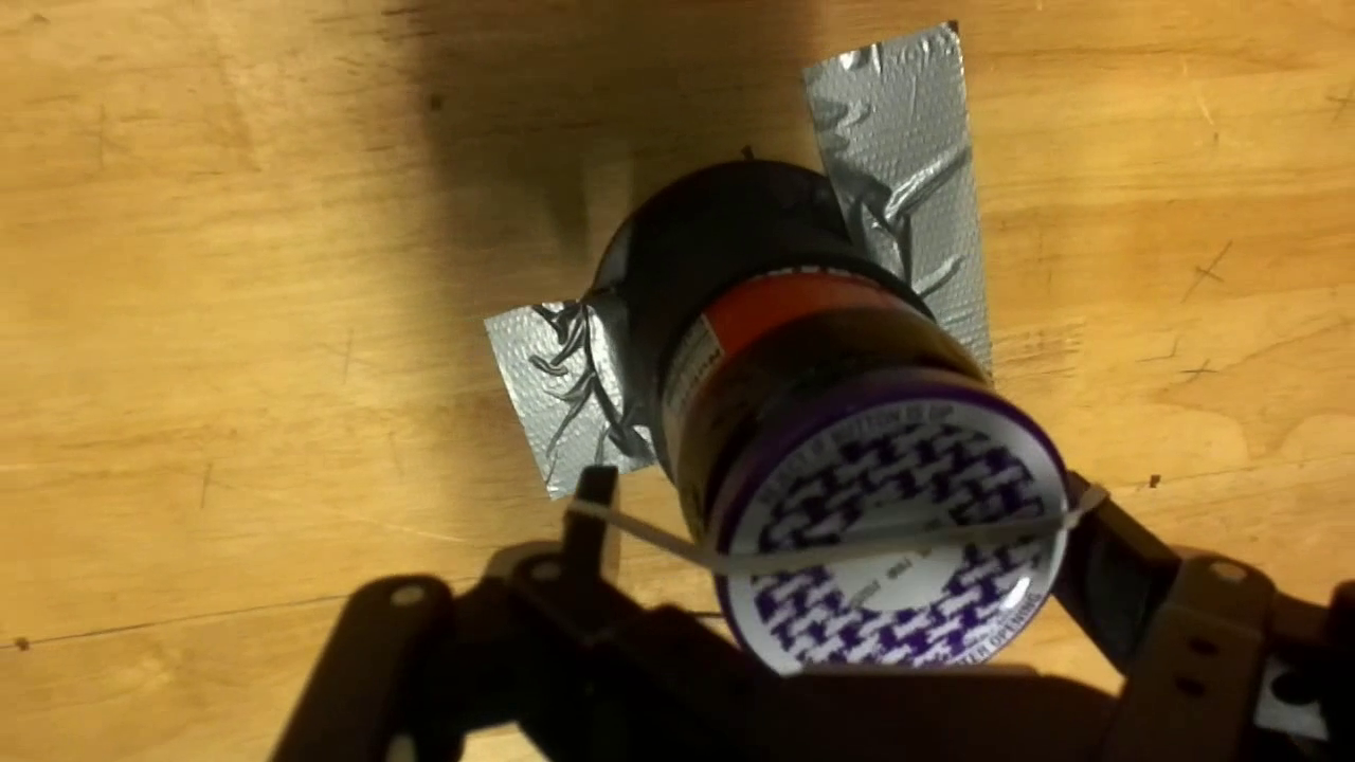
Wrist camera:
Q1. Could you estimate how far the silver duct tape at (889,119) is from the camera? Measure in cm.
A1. That's 23.9 cm.

